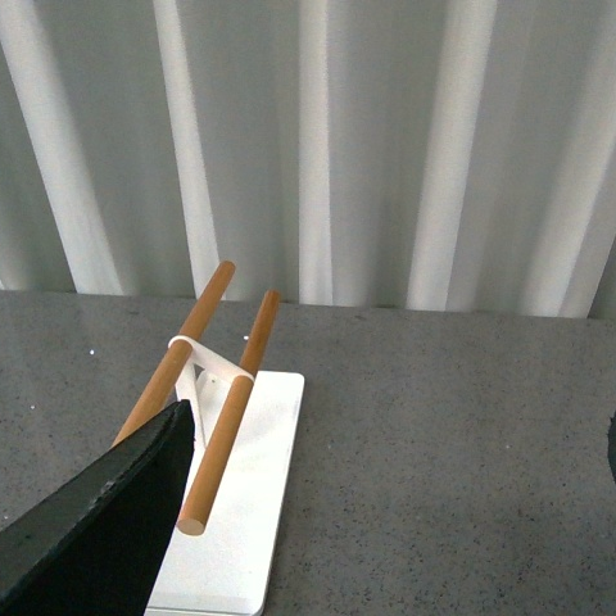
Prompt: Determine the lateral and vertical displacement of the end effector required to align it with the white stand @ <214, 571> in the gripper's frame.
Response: Left 10.5 centimeters, then down 26.9 centimeters

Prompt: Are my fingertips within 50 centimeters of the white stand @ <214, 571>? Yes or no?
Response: Yes

